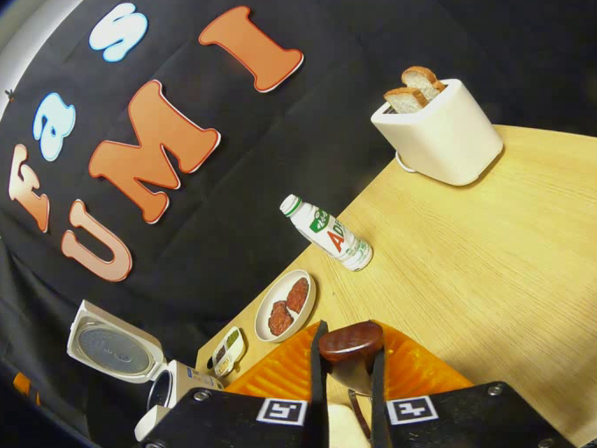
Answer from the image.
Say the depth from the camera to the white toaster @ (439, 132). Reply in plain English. About 0.360 metres from the camera.
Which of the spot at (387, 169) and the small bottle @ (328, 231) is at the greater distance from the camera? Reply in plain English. I think the spot at (387, 169).
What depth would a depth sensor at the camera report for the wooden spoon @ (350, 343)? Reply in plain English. About 0.110 metres from the camera.
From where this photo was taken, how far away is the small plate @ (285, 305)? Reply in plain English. I'd say 0.645 metres.
